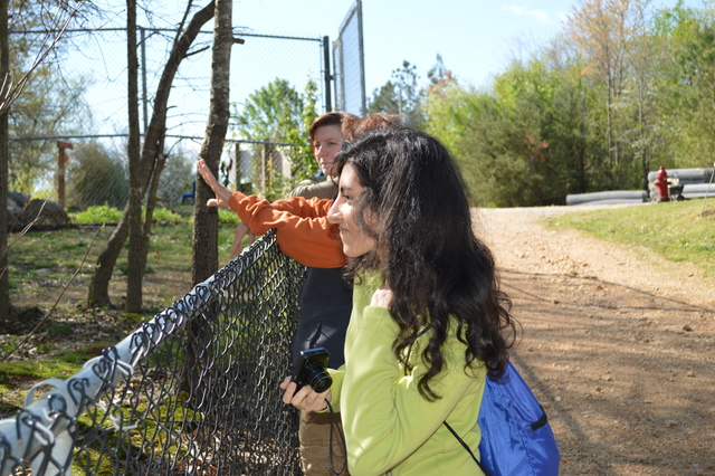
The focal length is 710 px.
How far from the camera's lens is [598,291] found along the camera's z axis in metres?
9.28

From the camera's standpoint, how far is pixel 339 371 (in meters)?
2.15

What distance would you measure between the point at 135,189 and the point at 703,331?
19.4 ft

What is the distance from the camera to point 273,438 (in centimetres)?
336

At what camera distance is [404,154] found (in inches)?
72.8

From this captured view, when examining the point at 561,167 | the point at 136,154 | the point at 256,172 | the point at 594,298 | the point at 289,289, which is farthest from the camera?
the point at 561,167

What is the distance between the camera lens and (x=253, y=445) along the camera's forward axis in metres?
3.13

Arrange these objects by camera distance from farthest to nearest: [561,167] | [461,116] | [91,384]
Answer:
[461,116]
[561,167]
[91,384]

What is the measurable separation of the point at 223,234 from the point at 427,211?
489 inches

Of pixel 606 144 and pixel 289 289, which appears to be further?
pixel 606 144

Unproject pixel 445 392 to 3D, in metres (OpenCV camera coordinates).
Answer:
(0.20, 0.36, 1.66)

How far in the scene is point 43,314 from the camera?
6930 mm

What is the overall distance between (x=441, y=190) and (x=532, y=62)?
125 feet

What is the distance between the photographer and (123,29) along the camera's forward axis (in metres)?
8.73

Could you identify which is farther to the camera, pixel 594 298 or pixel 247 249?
pixel 594 298

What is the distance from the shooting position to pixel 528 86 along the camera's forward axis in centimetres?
3231

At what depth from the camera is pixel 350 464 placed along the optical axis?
1.67 metres

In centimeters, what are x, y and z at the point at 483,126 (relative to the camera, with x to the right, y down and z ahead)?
(513, -454, 2917)

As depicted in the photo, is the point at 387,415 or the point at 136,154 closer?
the point at 387,415

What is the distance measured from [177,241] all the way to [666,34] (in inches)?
1096

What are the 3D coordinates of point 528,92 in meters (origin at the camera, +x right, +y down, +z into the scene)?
(7.46, -6.34, 31.08)

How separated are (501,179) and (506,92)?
28.7 ft

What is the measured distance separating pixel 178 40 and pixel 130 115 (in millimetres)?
897
